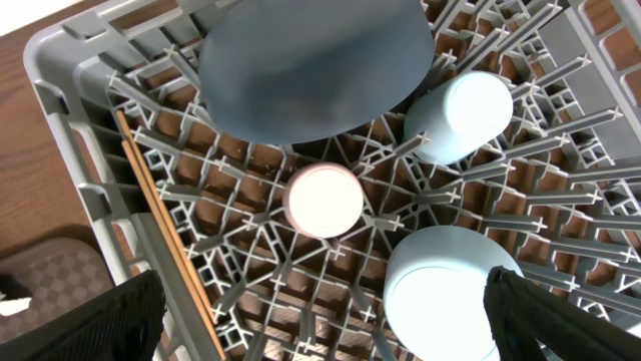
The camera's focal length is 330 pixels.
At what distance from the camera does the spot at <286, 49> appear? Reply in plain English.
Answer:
The distance between the lens and the spot at <286, 49> is 21.8 cm.
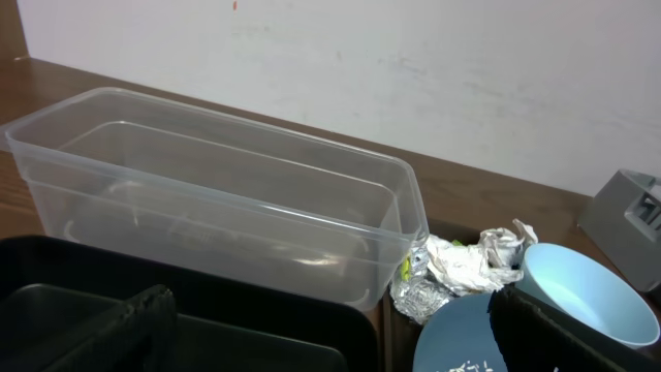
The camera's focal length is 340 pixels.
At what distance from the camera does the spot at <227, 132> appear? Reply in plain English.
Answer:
The distance between the lens and the spot at <227, 132> is 34.4 cm.
